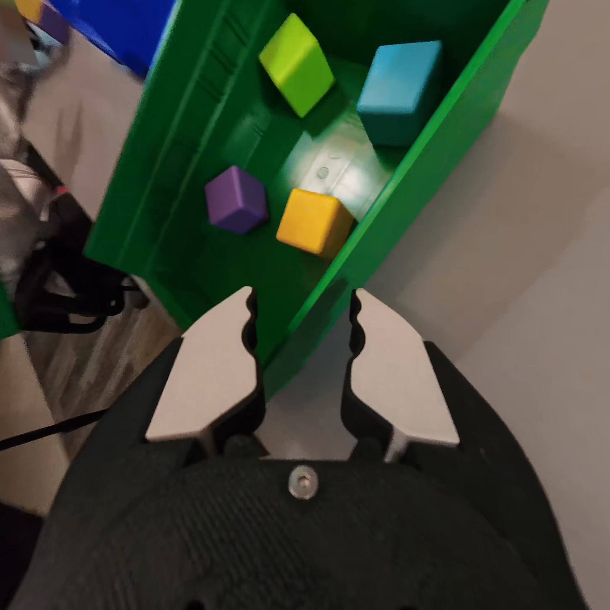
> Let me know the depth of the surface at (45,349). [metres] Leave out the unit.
2.265
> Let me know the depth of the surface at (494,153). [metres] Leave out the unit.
0.173
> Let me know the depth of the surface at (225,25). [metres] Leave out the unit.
0.196
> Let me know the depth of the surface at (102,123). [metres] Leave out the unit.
0.444
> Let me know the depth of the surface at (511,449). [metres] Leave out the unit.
0.061
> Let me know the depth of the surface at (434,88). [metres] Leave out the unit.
0.164
